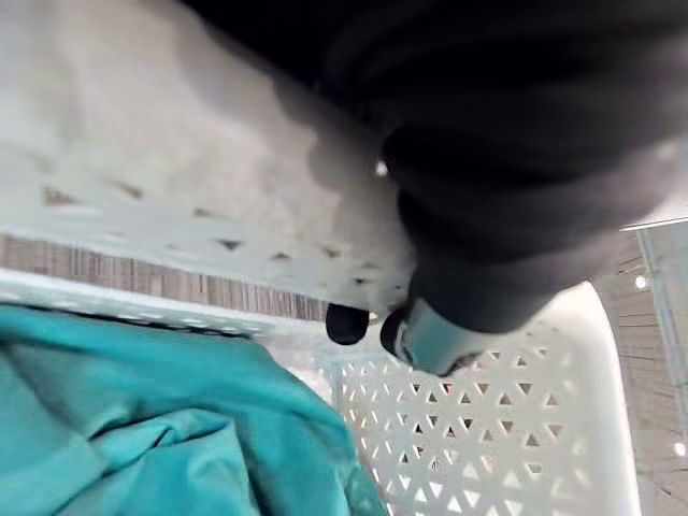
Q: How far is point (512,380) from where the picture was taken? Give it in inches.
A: Around 5.8 inches.
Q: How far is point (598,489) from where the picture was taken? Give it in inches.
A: Around 4.7 inches.
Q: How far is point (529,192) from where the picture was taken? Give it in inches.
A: Around 1.7 inches.
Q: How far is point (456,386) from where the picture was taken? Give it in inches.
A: Around 6.5 inches.
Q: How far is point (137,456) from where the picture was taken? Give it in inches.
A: Around 5.1 inches.
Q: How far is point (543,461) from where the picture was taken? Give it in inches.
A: Around 5.2 inches.
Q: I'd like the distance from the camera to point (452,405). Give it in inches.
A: Around 6.6 inches.
